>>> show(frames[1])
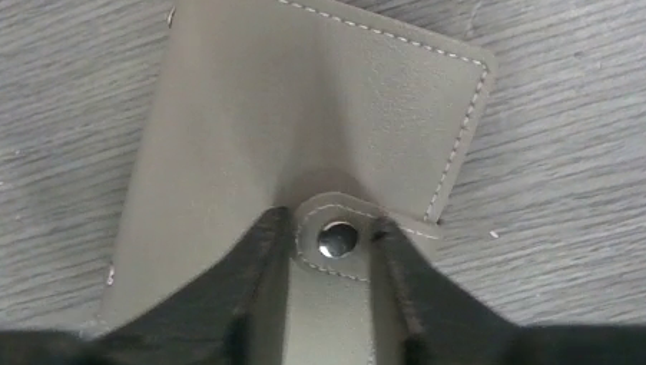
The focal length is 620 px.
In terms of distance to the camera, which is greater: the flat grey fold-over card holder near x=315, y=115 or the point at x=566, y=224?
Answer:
the point at x=566, y=224
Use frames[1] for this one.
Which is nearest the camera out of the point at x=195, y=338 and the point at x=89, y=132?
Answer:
the point at x=195, y=338
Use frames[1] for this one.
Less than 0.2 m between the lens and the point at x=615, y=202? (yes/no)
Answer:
yes
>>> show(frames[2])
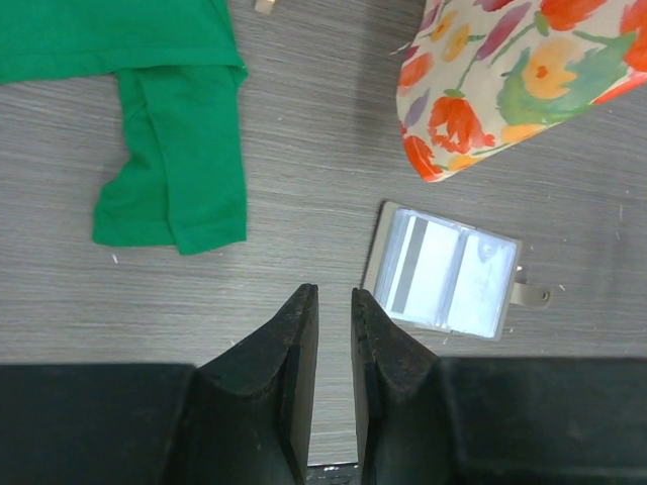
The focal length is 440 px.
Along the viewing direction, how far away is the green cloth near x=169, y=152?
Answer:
~0.312 m
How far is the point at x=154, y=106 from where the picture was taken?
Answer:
~0.306 m
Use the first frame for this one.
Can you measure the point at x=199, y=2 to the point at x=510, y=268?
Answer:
~0.113 m
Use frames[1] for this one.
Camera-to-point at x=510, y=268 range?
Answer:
~0.179 m
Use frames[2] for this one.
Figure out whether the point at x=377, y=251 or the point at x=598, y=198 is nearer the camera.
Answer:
the point at x=377, y=251
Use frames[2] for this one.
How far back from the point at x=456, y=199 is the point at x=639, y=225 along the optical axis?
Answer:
~0.073 m
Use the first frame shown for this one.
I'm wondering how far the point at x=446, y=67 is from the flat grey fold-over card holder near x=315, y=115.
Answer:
~0.033 m
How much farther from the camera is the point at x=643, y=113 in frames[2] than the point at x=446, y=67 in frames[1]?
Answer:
0.329 m
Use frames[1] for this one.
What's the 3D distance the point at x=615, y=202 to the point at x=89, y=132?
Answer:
~0.148 m
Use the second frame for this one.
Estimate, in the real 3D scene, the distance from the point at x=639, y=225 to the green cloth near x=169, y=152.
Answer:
~0.501 m
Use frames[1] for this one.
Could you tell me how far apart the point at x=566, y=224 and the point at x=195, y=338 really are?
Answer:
~0.128 m
